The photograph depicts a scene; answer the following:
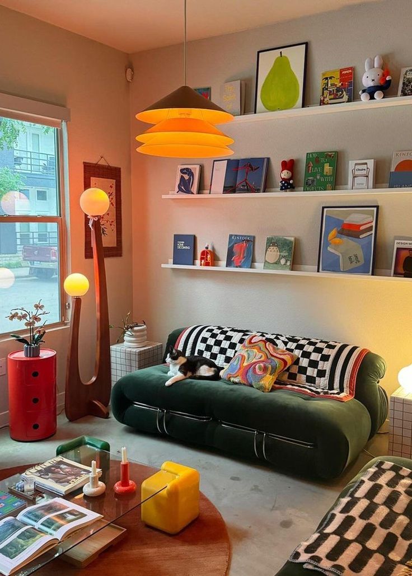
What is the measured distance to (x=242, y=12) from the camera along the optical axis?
12.2ft

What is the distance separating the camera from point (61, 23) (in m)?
3.96

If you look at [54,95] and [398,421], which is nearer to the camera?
[398,421]

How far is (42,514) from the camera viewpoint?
222 cm

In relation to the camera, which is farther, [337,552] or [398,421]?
[398,421]

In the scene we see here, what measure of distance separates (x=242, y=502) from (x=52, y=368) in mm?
1615

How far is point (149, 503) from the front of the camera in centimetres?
254

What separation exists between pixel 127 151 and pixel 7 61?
131 centimetres

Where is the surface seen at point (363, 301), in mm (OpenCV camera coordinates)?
(1116, 95, 3758)

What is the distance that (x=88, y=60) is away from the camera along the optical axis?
169 inches

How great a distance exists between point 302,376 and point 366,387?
0.43m

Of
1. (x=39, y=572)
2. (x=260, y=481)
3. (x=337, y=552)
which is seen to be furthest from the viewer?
(x=260, y=481)

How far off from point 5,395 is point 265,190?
96.6 inches

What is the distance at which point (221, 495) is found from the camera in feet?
9.55

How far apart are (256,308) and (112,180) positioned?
66.1 inches

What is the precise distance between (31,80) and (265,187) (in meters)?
1.89

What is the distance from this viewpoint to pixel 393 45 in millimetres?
3486

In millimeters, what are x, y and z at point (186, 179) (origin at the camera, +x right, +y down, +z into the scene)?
(-166, -900, 4422)

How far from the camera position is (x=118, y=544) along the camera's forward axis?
2.43 m

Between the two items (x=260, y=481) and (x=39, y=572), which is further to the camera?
(x=260, y=481)

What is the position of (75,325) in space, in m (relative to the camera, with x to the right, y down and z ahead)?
(-0.97, 0.28, 3.97)

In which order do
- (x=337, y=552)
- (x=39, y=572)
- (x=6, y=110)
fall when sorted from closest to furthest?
(x=337, y=552), (x=39, y=572), (x=6, y=110)

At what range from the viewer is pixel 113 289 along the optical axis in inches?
185
